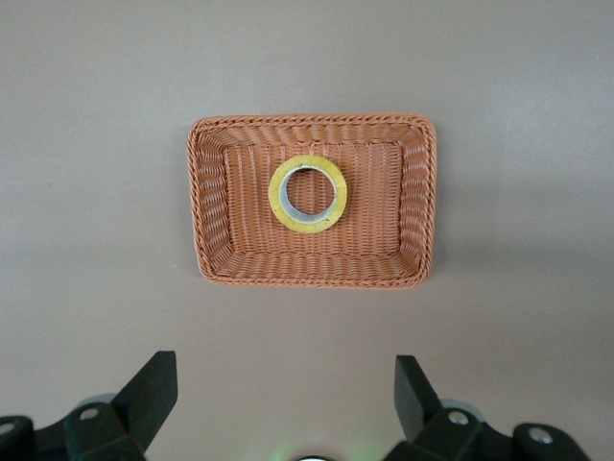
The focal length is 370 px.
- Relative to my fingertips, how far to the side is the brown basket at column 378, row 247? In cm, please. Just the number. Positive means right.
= 11.8
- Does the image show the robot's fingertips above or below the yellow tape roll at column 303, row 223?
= below
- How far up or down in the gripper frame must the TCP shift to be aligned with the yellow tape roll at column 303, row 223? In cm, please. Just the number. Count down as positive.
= -4.5
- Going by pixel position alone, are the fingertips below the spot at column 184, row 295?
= yes
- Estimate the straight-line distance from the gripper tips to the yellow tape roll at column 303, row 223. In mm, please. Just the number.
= 390
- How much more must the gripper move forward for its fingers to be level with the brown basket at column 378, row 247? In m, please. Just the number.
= 0.426
